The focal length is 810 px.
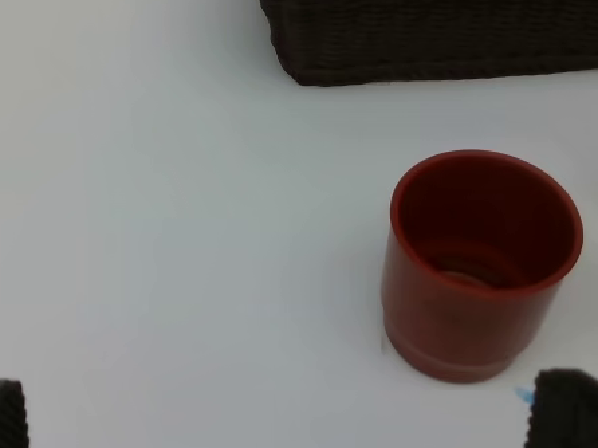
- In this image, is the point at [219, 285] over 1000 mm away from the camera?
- No.
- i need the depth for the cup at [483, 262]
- 449 mm.
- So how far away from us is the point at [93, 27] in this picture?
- 586 mm.
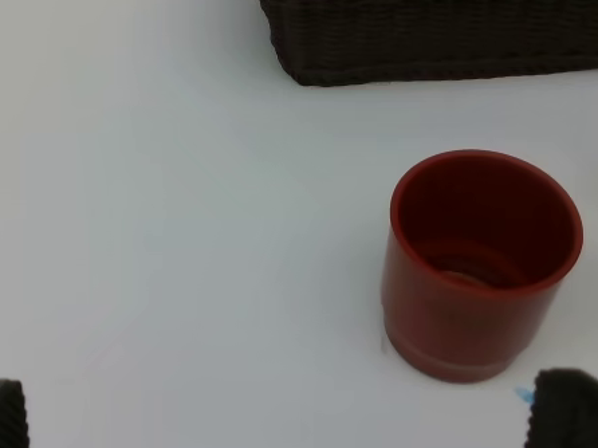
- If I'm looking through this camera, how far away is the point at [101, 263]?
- 457 mm.
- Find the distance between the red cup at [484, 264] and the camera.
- 450 mm.
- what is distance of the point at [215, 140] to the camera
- 523 mm.
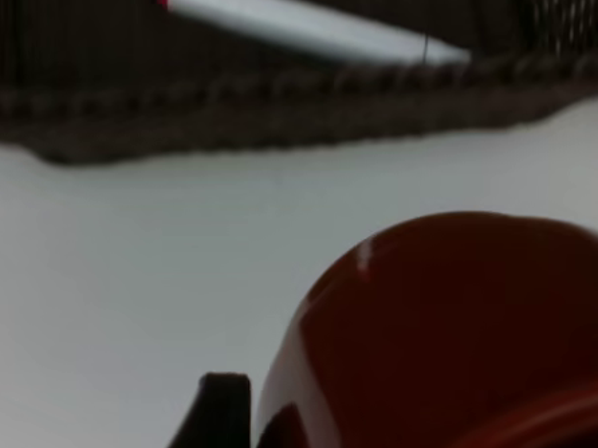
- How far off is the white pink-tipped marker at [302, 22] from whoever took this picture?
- 343 mm.
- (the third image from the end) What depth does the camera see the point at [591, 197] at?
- 514 mm.
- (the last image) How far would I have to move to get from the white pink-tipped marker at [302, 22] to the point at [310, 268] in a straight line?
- 104 mm.
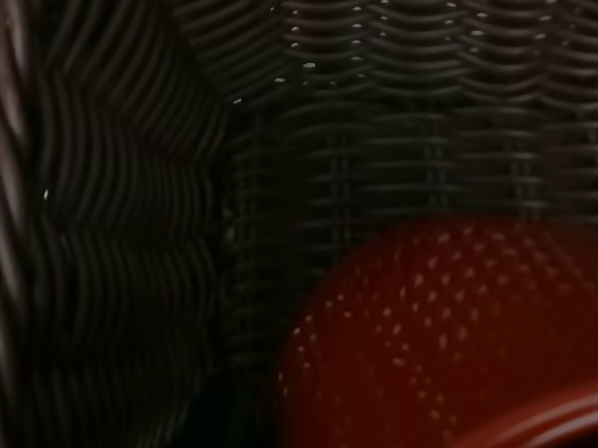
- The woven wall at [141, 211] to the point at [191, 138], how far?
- 29 mm.
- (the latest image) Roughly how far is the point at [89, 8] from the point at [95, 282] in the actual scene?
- 47 mm.
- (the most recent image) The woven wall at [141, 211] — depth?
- 161 mm.
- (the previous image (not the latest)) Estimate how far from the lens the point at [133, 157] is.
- 335 mm.
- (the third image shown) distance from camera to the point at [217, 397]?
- 109 mm.
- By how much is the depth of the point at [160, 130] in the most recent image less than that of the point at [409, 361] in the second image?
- 261 mm.
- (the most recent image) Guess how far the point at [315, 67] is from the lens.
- 191 mm.
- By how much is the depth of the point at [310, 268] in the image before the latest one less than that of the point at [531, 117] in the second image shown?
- 217 mm.
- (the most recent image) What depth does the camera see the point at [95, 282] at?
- 140 mm.
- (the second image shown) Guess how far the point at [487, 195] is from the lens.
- 419 mm.
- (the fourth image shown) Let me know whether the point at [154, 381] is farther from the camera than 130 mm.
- Yes.
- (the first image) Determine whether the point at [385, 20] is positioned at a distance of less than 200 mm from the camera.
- No.
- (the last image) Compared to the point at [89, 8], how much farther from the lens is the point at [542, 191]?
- 64 mm.
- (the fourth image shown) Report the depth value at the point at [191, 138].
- 183 mm.
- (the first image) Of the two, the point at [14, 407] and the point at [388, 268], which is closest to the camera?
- The point at [14, 407].
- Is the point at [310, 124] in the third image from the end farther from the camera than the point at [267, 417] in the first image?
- Yes.
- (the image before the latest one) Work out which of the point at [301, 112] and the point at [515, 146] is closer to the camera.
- The point at [301, 112].
